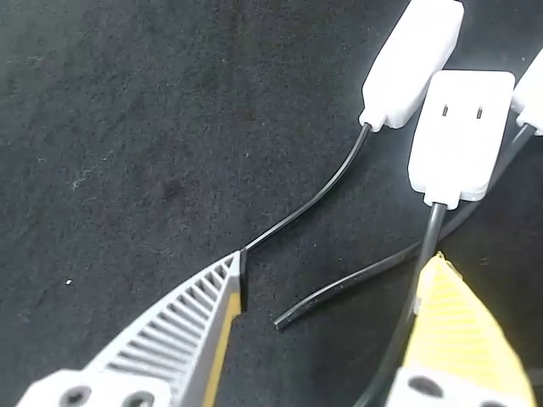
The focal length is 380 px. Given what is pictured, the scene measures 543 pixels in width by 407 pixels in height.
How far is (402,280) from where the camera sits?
153 mm

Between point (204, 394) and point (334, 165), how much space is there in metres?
0.12

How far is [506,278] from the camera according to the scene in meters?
0.14

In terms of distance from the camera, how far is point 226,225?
0.18m

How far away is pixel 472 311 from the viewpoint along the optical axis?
0.325ft

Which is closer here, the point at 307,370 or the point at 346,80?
the point at 307,370

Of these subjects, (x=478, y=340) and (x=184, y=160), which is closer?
(x=478, y=340)

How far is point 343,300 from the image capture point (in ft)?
0.51

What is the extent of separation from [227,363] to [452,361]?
95 mm

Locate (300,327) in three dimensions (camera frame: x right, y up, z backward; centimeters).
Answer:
(1.5, -5.1, -15.5)

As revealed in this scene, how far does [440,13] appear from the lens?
155 millimetres

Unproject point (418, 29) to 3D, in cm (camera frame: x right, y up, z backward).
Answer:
(6.2, 6.9, -15.7)

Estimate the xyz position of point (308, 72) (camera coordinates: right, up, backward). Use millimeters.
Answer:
(22, 64, -196)

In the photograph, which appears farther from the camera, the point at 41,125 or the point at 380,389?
the point at 41,125

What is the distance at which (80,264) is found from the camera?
0.19 metres

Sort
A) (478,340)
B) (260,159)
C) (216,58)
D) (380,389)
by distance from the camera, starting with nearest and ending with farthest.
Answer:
1. (478,340)
2. (380,389)
3. (260,159)
4. (216,58)

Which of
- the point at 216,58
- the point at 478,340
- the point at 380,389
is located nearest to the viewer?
the point at 478,340

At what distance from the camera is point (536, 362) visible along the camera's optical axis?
134 millimetres

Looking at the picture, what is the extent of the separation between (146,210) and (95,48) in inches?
4.54

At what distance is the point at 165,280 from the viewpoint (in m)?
0.17

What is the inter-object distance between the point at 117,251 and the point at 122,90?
9.3 centimetres

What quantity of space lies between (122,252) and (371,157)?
12.4 centimetres

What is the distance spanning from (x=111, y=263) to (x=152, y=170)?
0.05 m
